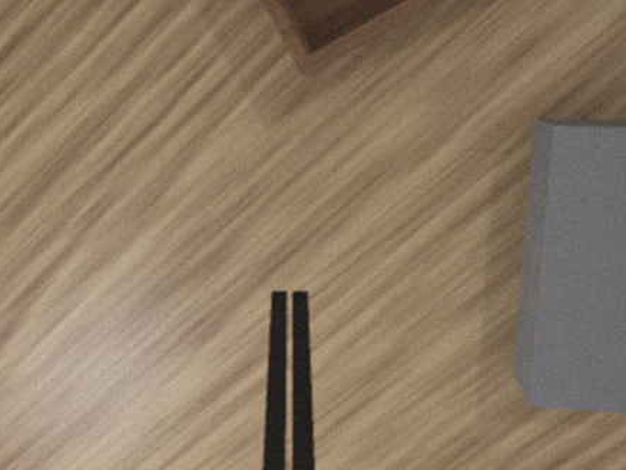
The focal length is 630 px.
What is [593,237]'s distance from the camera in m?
0.204

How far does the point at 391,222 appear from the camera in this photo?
234 millimetres

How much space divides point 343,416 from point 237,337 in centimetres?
5.3

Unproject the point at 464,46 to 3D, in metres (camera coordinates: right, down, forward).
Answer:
(0.052, -0.065, 0.215)

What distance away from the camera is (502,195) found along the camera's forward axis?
0.228 metres

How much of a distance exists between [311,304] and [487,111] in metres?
0.097

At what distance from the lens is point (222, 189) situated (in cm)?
23.7

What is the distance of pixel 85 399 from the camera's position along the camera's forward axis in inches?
10.49

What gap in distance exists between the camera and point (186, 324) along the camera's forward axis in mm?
253

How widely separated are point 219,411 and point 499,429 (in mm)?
111

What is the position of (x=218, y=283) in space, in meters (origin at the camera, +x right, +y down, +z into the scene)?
(-0.037, 0.019, 0.247)

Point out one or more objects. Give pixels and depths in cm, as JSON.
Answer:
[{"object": "block", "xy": [606, 262], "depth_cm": 20.6}]

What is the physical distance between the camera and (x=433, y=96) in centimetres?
22.1

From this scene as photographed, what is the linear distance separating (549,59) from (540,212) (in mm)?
53

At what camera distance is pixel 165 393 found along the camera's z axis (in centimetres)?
26.2
